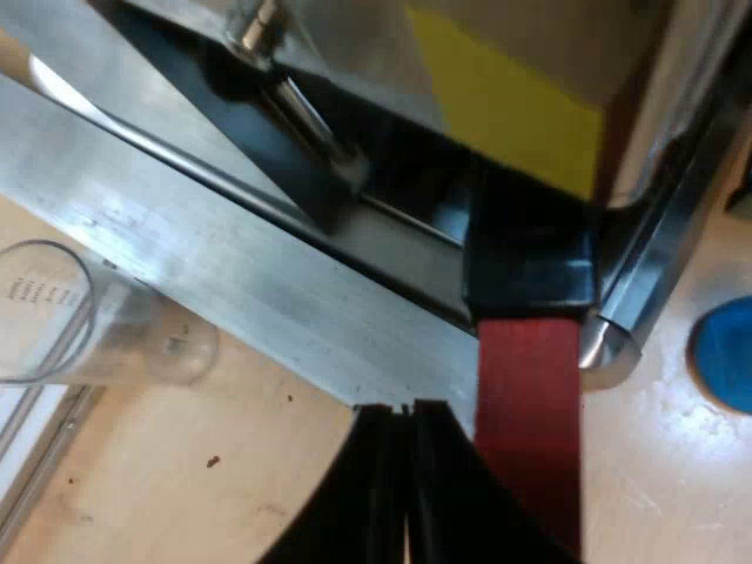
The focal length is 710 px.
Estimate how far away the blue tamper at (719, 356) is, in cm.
30.3
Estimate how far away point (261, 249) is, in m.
0.305
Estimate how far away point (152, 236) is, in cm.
31.5
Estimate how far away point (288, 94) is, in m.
0.217
